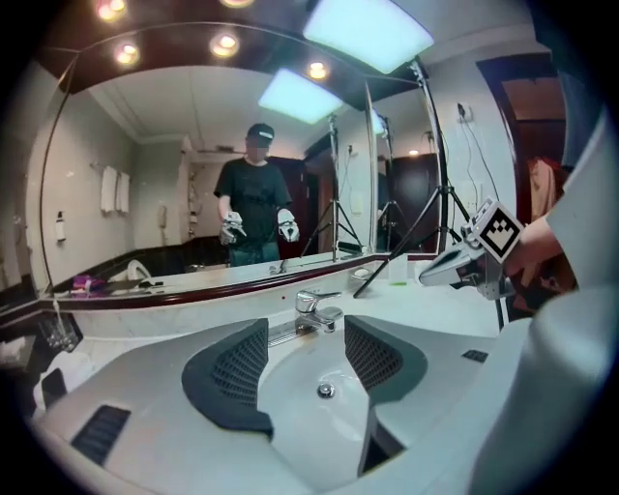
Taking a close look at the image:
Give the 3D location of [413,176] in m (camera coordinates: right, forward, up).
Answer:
(0.657, 0.735, 0.428)

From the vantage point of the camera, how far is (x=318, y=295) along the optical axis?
0.365 m

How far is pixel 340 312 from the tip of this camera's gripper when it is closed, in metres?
0.388

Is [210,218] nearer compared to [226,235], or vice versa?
[226,235]

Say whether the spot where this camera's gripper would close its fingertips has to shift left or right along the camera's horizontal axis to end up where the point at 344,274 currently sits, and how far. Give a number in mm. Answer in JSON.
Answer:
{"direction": "right", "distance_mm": 143}

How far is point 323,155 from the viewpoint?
162.4cm

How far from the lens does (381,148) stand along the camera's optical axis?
82.4 centimetres

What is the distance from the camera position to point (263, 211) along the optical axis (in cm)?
101.6

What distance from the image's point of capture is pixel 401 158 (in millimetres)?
758

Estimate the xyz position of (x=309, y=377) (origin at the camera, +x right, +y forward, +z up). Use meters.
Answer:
(0.007, 0.253, -0.287)

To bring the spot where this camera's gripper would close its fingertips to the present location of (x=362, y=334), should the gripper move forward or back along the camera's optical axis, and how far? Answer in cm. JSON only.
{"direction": "back", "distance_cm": 2.1}

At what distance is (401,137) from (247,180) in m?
1.082

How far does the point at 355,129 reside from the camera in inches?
37.44

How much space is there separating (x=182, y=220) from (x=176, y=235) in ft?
0.618

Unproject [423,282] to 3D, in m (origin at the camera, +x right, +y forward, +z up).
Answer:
(0.208, 0.217, -0.067)

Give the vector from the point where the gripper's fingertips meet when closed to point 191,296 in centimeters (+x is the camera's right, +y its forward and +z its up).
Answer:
(-31.0, 20.0, -7.9)

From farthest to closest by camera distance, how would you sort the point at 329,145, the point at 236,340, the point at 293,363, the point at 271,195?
1. the point at 329,145
2. the point at 271,195
3. the point at 293,363
4. the point at 236,340

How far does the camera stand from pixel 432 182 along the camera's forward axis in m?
0.664

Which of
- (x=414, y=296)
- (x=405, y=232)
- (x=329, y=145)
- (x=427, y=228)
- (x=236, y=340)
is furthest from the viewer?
(x=329, y=145)

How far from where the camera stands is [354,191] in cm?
105.5

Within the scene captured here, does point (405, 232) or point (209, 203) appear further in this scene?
point (209, 203)

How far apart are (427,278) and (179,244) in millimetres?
1952

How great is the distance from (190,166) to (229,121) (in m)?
0.756

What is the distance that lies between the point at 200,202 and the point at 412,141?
232.5 centimetres

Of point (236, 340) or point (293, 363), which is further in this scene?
point (293, 363)

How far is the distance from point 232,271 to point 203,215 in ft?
4.648

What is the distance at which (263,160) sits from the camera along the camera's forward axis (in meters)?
0.968
